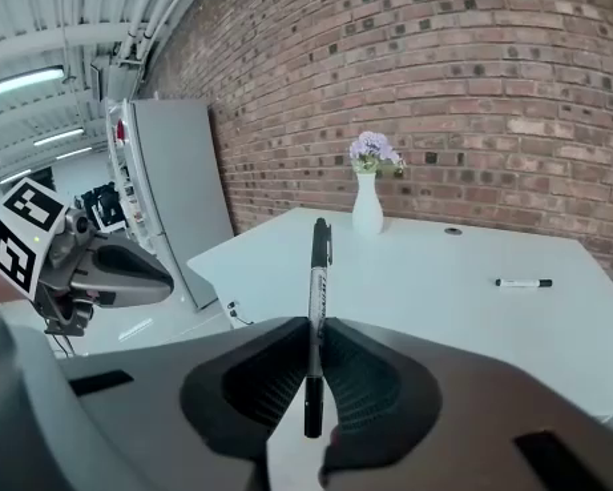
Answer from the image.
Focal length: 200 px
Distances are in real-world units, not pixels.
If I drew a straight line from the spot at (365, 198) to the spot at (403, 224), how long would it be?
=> 0.211m.
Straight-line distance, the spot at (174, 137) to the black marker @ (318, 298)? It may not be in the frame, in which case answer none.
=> 1.486m.
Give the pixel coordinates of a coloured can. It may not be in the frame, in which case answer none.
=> none
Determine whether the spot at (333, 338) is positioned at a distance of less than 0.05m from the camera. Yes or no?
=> No.
